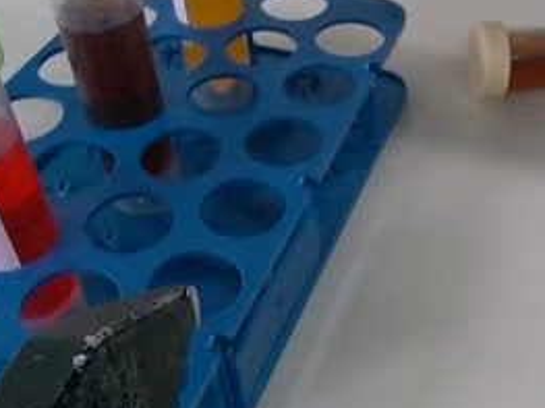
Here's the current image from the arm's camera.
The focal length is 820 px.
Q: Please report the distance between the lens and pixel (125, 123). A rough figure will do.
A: 303 millimeters.
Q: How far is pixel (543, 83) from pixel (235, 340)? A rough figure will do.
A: 204 millimeters.
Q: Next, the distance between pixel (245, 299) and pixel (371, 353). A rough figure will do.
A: 61 millimeters.
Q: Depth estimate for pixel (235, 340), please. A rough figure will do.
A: 243 millimeters.
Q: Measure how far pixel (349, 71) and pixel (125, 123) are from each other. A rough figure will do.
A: 85 millimeters.
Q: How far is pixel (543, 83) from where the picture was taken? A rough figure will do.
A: 365 millimeters.
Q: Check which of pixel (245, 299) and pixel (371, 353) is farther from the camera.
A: Pixel (371, 353).
